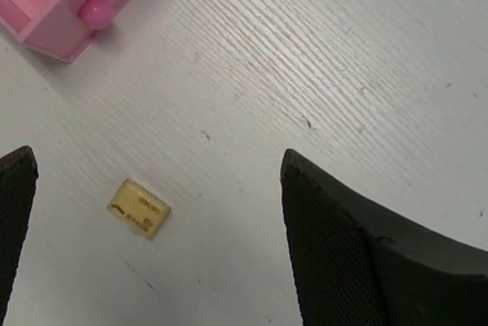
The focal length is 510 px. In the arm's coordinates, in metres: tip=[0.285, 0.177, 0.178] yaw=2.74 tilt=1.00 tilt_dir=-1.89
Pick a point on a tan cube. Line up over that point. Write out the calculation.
Tan cube: pixel (137, 208)
Going straight down, the gripper lands at: (204, 161)
Gap right in the image ≈ -0.039 m
Gap up in the image ≈ -0.028 m
Image right, in the arm's axes = (cos(yaw), sin(yaw)) = (cos(2.74), sin(2.74)) = (-0.920, 0.391)
Image up, in the arm's axes = (-sin(yaw), cos(yaw)) = (-0.391, -0.920)
Move = gap right × image right + gap up × image up = -0.039 × (-0.920, 0.391) + (-0.028) × (-0.391, -0.920) = (0.047, 0.011) m
New position = tip + move = (0.285, 0.177) + (0.047, 0.011) = (0.332, 0.188) m
Distance to move = √(0.047² + 0.011²) = 0.048 m
Lined up before the move (within 0.02 m)? 0.048 ≥ 0.02, so no
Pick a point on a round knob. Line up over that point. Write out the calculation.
Round knob: pixel (94, 10)
Going straight down, the gripper lands at: (204, 161)
Gap right in the image ≈ -0.058 m
Gap up in the image ≈ 0.084 m
Image right, in the arm's axes = (cos(yaw), sin(yaw)) = (cos(2.74), sin(2.74)) = (-0.920, 0.391)
Image up, in the arm's axes = (-sin(yaw), cos(yaw)) = (-0.391, -0.920)
Move = gap right × image right + gap up × image up = -0.058 × (-0.920, 0.391) + 0.084 × (-0.391, -0.920) = (0.021, -0.100) m
New position = tip + move = (0.285, 0.177) + (0.021, -0.100) = (0.306, 0.077) m
Distance to move = √(0.021² + (-0.100)²) = 0.102 m
Lined up before the move (within 0.02 m)? 0.102 ≥ 0.02, so no
